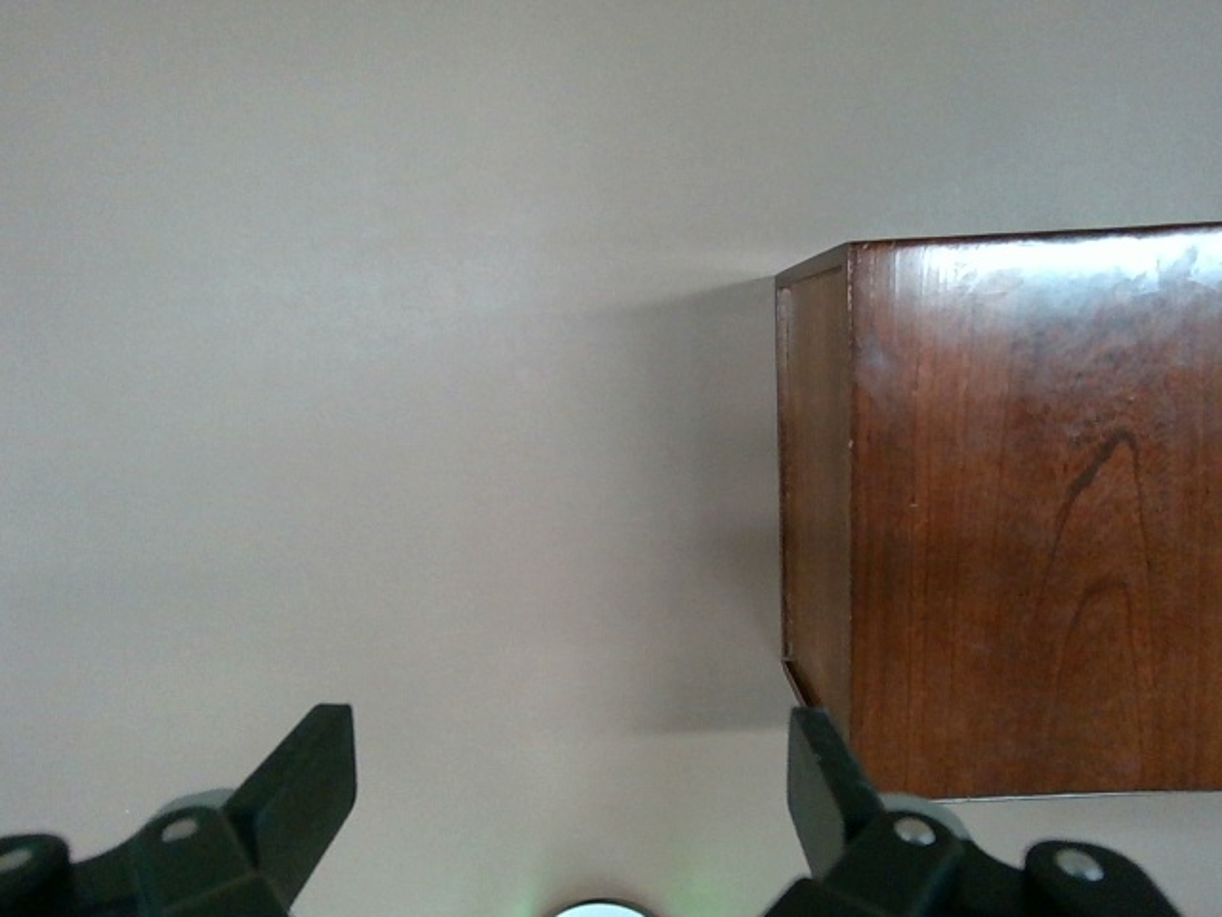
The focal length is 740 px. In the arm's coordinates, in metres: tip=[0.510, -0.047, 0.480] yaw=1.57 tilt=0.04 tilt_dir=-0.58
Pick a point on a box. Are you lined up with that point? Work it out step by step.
Box: at (1032, 495)
Going straight down, the gripper lands at: (618, 469)
Gap right in the image ≈ 0.246 m
Gap up in the image ≈ 0.007 m (as if seen from straight overhead; perspective puts the point's pixel below the landing spot)
Image right, in the arm's axes = (cos(yaw), sin(yaw)) = (cos(1.57), sin(1.57)) = (0.001, 1.000)
Image up, in the arm's axes = (-sin(yaw), cos(yaw)) = (-1.000, 0.001)
Move = gap right × image right + gap up × image up = 0.246 × (0.001, 1.000) + 0.007 × (-1.000, 0.001) = (-0.007, 0.246) m
New position = tip + move = (0.510, -0.047) + (-0.007, 0.246) = (0.503, 0.199) m
Length of the move = √((-0.007)² + 0.246²) = 0.246 m
Lined up (within 0.02 m)? 0.246 ≥ 0.02, so no
